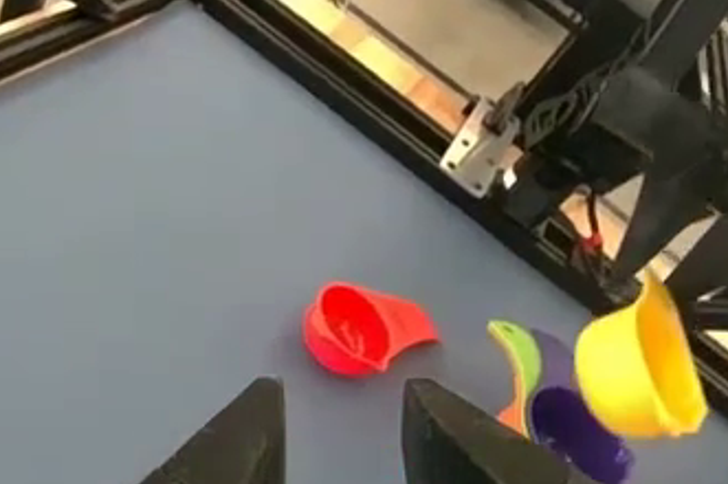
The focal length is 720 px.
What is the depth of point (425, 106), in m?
0.722
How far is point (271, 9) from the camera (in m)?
0.689
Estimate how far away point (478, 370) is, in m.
0.533
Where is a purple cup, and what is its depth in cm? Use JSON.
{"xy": [566, 430], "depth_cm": 44.6}
